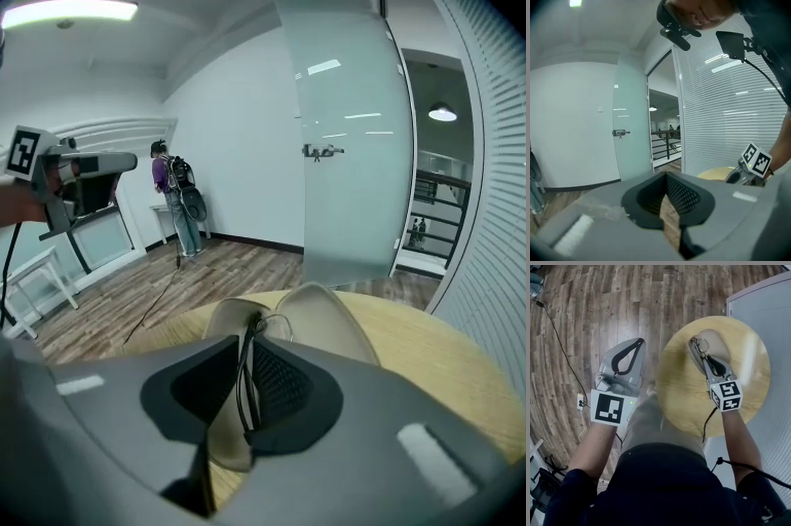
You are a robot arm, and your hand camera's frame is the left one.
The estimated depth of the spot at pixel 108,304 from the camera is 1.180 metres.
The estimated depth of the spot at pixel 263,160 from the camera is 1.499 metres.
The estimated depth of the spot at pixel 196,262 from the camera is 1.866 metres.
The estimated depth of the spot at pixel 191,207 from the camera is 1.749 metres.
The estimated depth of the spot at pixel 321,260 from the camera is 1.147 metres.
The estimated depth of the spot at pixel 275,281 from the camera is 1.441 metres.
